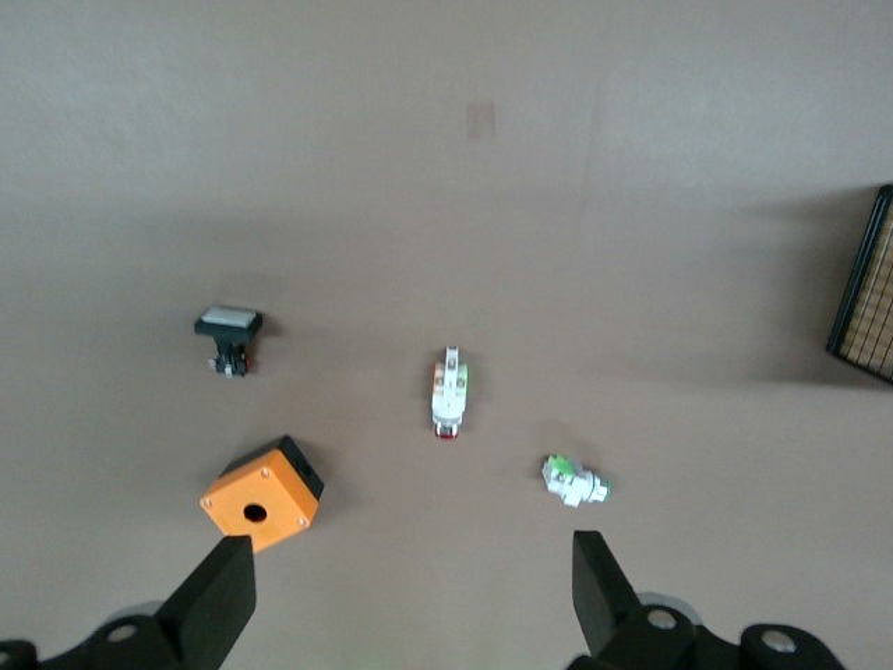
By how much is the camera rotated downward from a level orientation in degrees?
72°

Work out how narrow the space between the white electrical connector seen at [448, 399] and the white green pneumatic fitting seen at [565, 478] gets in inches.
3.8 inches

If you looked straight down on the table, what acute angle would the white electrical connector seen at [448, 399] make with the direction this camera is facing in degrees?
5°

